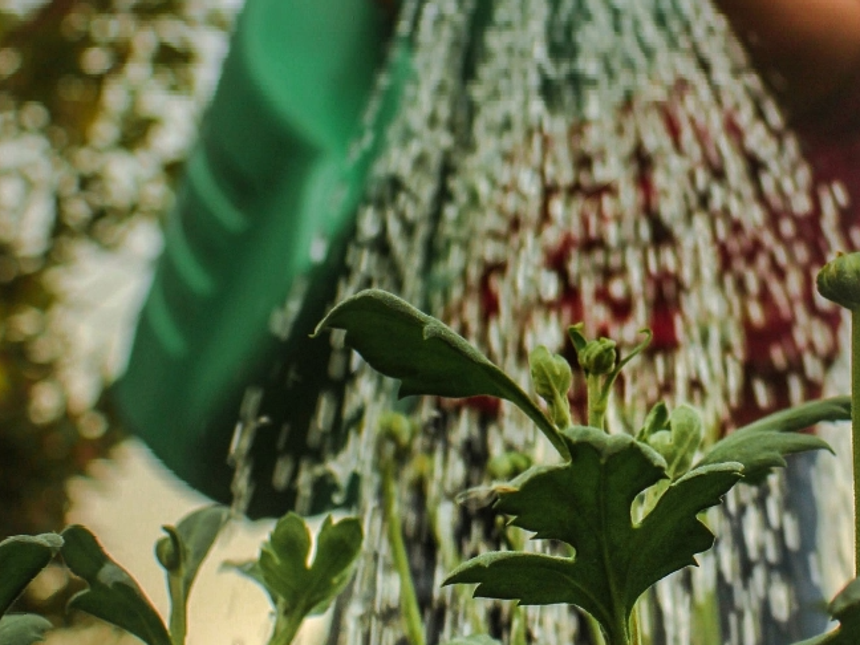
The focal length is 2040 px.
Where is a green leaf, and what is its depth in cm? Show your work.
Location: (428, 356)
Edge pixels: (336, 305), (567, 450)
Apparent size = sqrt((567 - 336)^2 + (450 - 305)^2) = 273 px
Physical size: about 6.5 cm
Depth = focal length * physical size / apparent size = 2040 * 6.5 / 273 = 48.6 cm
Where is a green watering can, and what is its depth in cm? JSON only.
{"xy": [311, 136], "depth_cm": 101.2}
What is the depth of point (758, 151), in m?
1.045
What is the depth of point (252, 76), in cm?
103.4
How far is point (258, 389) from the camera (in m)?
0.939
